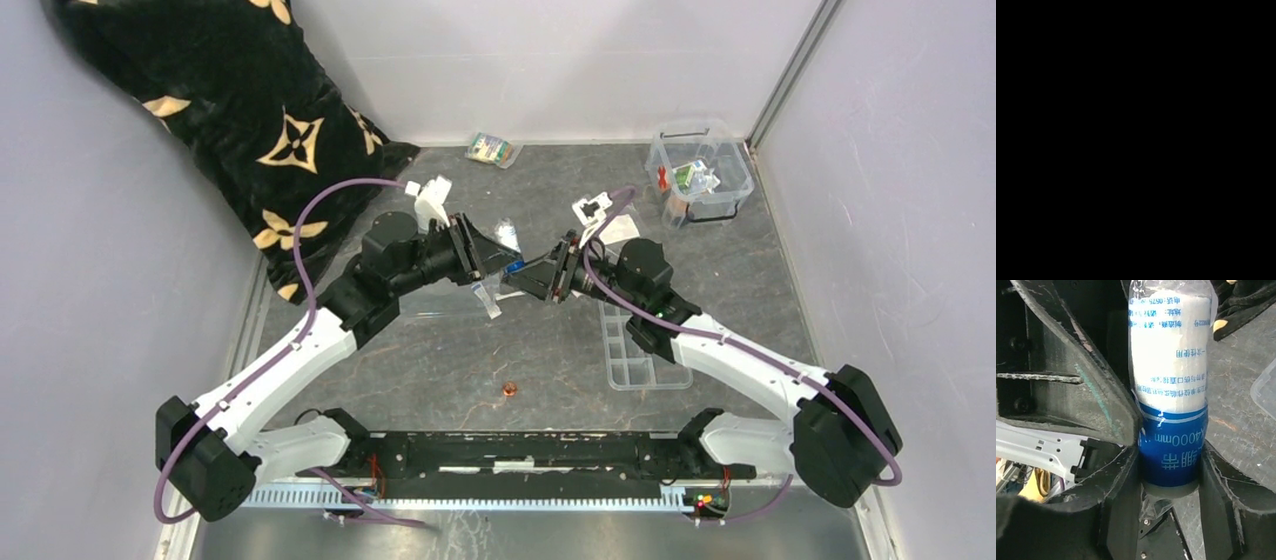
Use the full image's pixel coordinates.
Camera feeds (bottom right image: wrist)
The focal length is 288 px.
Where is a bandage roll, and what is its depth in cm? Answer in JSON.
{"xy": [1169, 351], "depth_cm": 10.1}
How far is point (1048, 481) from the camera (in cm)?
78.7
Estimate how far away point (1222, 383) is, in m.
0.550
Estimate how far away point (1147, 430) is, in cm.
11.4
